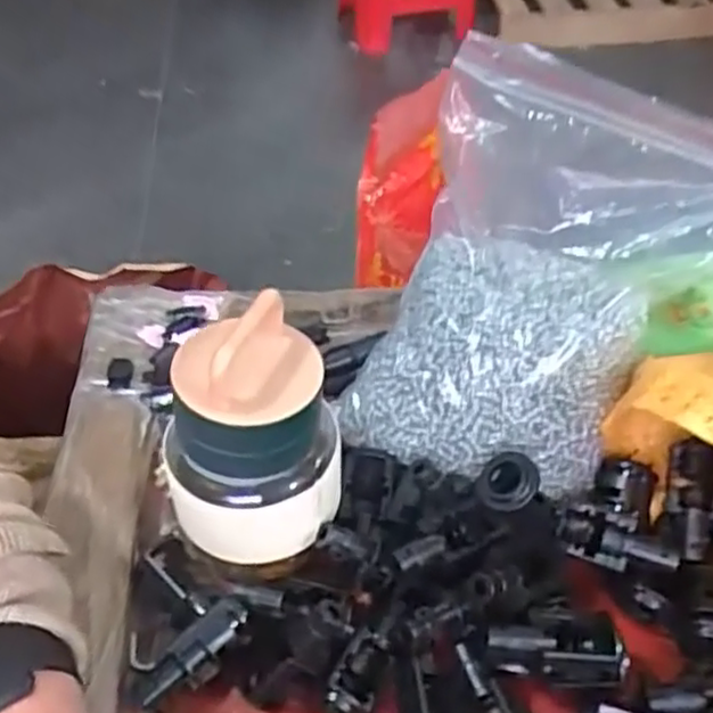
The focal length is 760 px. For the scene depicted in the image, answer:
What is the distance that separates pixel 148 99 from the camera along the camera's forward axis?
258.2 cm

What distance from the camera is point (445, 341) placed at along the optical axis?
34.7 centimetres

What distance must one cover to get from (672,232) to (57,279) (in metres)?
0.64

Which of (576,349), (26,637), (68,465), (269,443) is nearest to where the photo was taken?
(26,637)

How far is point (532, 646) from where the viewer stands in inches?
11.92

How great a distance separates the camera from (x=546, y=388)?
0.34m

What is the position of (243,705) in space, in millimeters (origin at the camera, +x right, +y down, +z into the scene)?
(-48, 146, 320)

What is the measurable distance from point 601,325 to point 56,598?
0.811ft

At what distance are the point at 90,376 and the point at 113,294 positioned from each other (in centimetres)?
7.1

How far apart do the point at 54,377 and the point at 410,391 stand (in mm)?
559

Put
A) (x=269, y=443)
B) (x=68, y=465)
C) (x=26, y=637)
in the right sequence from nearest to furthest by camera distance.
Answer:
(x=26, y=637)
(x=269, y=443)
(x=68, y=465)

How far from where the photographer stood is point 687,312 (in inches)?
16.53

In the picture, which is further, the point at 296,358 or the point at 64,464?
the point at 64,464

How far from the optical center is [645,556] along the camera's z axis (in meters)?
0.33

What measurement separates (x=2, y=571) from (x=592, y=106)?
0.982 ft

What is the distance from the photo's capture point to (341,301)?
46.2cm

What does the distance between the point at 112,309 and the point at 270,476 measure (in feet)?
0.69

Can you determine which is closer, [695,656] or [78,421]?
[695,656]

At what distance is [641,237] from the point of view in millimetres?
347

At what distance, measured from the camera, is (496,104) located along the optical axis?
0.34 meters

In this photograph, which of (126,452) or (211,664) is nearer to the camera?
(211,664)

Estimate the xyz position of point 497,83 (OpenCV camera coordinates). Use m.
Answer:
(0.063, -0.121, 0.339)

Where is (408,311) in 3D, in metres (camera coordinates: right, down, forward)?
(0.026, -0.022, 0.377)
